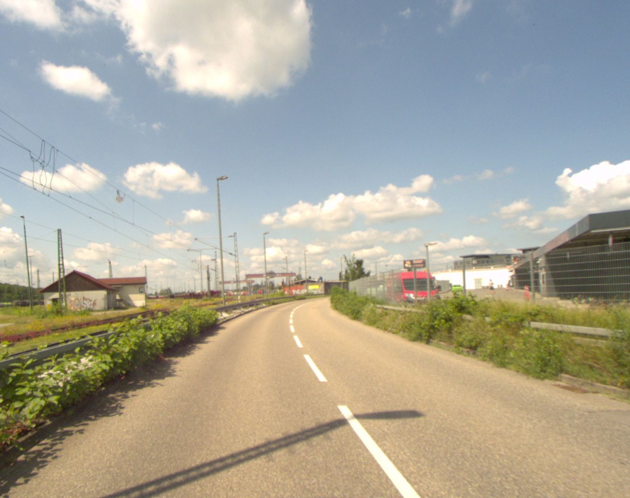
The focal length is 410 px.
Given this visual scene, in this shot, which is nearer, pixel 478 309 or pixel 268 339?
pixel 478 309

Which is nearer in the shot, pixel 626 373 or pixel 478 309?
pixel 626 373

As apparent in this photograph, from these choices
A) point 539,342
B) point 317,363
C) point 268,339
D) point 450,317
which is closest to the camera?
point 539,342

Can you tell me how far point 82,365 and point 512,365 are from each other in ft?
24.1

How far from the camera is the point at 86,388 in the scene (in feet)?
14.4

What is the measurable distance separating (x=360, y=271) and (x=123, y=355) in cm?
5464

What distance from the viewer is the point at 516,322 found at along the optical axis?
32.8ft

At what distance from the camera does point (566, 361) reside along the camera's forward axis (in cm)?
721

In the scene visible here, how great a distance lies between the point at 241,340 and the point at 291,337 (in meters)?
1.97

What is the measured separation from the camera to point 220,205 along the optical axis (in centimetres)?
2969

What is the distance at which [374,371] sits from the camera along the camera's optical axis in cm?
849

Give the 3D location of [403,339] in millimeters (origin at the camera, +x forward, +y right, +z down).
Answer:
(13716, 2742, 2972)

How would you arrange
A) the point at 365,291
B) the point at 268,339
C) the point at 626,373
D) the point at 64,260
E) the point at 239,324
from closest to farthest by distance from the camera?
1. the point at 626,373
2. the point at 268,339
3. the point at 239,324
4. the point at 365,291
5. the point at 64,260

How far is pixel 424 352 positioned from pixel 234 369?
545 cm

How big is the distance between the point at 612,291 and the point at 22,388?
42.7ft

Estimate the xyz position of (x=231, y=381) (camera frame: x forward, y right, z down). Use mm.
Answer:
(7351, -1618, 2503)

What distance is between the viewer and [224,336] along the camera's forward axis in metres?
14.9

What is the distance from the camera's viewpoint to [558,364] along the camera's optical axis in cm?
723

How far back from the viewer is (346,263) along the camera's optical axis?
56.2m

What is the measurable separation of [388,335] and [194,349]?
23.8 ft

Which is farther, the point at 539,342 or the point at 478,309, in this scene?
the point at 478,309

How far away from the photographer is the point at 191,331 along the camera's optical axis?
1214cm

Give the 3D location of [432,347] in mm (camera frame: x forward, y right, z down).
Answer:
(11719, 3106, 2738)
